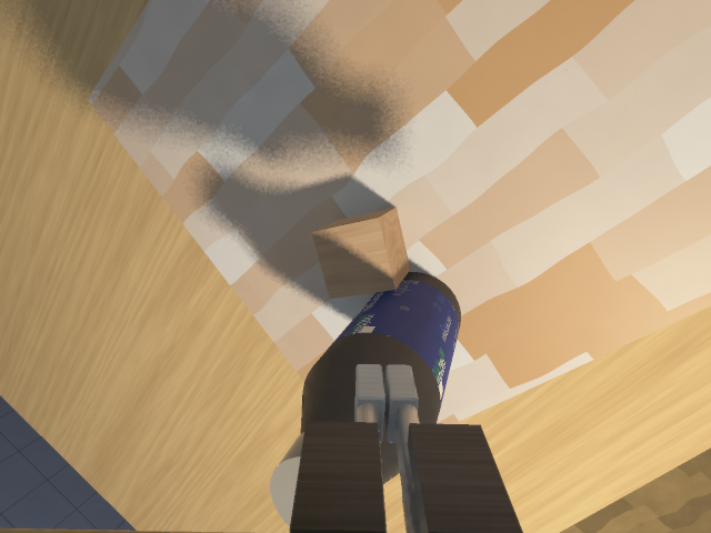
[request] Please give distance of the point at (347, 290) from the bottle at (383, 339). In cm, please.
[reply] I'd say 6.0 cm.
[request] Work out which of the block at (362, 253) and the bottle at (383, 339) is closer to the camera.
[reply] The nearer one is the bottle.
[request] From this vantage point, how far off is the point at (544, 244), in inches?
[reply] Its depth is about 8.1 in.
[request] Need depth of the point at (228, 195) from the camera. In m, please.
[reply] It's about 0.260 m away.
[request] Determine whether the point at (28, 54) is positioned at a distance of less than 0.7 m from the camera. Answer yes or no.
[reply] yes
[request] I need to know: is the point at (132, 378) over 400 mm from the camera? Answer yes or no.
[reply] no
